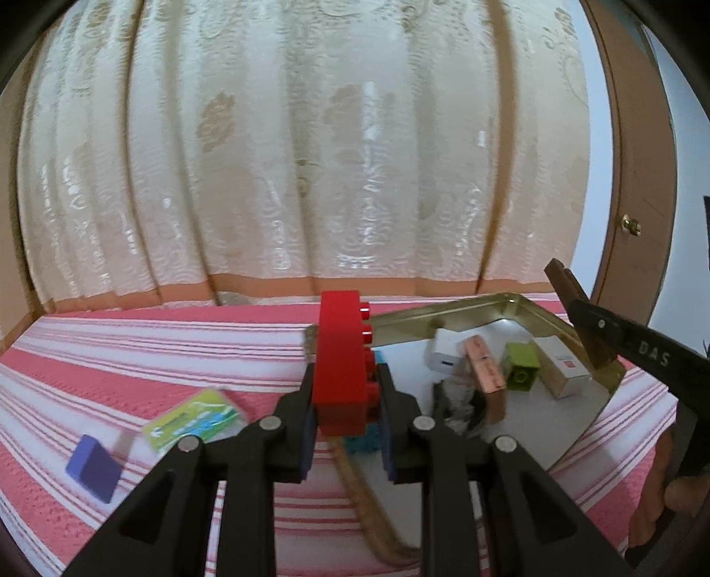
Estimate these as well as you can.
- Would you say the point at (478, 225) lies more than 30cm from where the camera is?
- yes
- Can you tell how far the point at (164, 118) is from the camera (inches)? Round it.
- 9in
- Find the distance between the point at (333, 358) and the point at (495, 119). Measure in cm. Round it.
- 41cm
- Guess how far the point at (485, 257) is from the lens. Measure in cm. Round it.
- 40cm
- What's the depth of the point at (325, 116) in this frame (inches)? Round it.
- 11in
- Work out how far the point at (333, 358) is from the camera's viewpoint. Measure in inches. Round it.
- 4in
